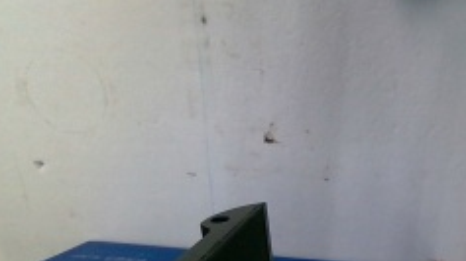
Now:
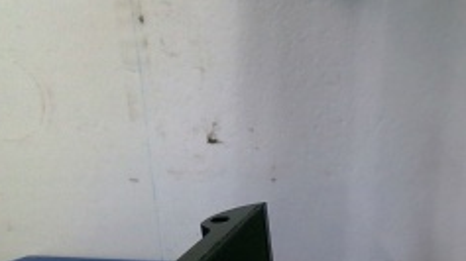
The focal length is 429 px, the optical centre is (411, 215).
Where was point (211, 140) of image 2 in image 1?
[268, 139]
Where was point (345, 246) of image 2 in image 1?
[391, 243]
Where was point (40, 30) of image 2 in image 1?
[104, 27]
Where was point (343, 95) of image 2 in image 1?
[398, 102]
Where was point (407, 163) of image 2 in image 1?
[456, 169]
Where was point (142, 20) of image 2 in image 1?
[204, 21]
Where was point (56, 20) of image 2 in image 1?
[119, 17]
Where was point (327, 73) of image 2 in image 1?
[384, 80]
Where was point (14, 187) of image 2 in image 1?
[77, 176]
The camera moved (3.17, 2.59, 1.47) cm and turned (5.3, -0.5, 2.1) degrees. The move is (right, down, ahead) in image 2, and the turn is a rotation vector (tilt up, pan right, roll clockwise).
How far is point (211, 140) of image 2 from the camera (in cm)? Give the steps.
In image 1: (268, 139)
Lens distortion: small
With the camera's turn undone = (268, 139) rotated by (-5.3, 0.5, -2.1) degrees = (272, 185)
Shift in x = 272 - 211 = 61 px
Pixels from centre = 272 - 411 = -139 px
Depth = (focal length × move right - pixels from centre × move ahead) / shift = (429 × 3.17 - (-139) × 1.47) / 61 = (1359.93 - (-204.33)) / 61 = 1564.26 / 61 = 25.6 cm
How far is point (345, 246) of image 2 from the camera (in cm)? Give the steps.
In image 1: (391, 243)
Lens distortion: small
With the camera's turn undone = (391, 243) rotated by (-5.3, 0.5, -2.1) degrees = (396, 284)
Shift in x = 396 - 345 = 51 px
Pixels from centre = 396 - 411 = -15 px
Depth = (focal length × move right - pixels from centre × move ahead) / shift = (429 × 3.17 - (-15) × 1.47) / 51 = (1359.93 - (-22.05)) / 51 = 1381.98 / 51 = 27.1 cm
